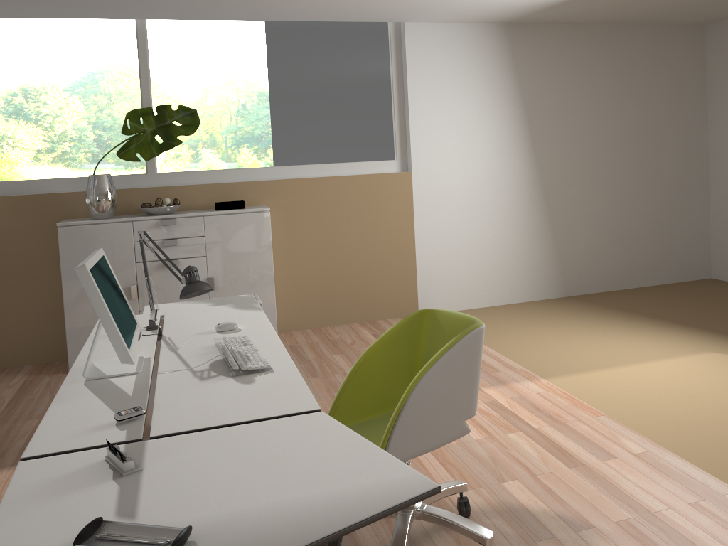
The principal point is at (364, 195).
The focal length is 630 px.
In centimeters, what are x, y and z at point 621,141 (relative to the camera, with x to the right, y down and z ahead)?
(256, -53, 621)

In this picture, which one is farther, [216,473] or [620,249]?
[620,249]

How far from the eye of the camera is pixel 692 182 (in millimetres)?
6472

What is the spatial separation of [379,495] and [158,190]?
407 cm

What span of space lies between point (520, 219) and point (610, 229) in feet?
3.33

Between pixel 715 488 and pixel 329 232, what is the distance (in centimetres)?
346

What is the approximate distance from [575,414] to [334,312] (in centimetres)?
252

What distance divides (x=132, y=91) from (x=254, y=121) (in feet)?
3.28

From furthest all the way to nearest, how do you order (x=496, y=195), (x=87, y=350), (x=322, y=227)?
1. (x=496, y=195)
2. (x=322, y=227)
3. (x=87, y=350)

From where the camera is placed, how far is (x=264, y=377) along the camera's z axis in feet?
7.04

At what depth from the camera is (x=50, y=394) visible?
13.5ft

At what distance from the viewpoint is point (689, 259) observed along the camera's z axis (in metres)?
6.50

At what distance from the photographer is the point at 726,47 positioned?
245 inches

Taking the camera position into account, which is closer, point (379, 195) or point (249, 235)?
point (249, 235)

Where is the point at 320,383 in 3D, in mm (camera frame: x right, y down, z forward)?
(-283, 1215, 4046)

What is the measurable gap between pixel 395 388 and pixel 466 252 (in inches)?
135

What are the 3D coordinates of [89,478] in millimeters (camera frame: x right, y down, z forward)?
(-658, 677, 1499)

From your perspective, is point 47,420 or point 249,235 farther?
point 249,235

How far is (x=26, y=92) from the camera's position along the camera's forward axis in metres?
4.82

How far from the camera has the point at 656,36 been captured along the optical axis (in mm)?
6283

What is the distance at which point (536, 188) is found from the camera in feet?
19.6

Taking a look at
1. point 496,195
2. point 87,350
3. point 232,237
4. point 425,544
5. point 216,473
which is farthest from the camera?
point 496,195

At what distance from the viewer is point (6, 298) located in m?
4.73
